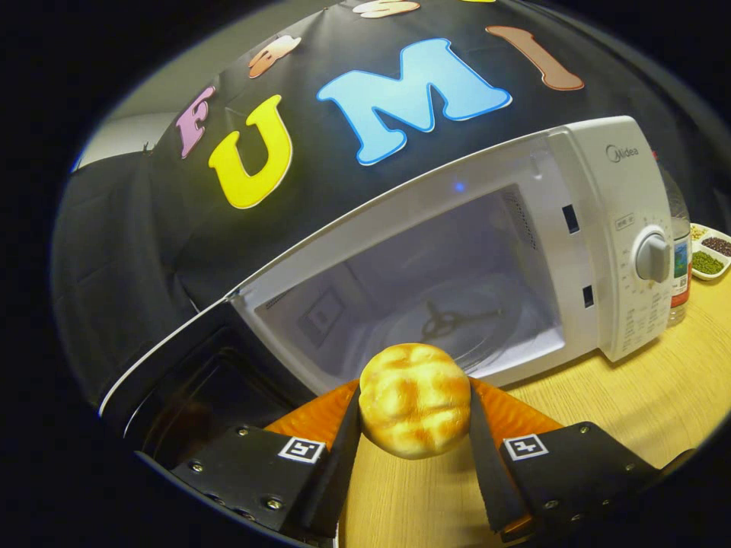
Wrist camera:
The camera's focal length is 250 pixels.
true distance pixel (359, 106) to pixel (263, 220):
388mm
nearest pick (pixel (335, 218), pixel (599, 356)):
pixel (599, 356)
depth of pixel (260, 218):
601mm
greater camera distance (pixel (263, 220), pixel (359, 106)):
pixel (263, 220)
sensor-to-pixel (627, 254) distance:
91mm
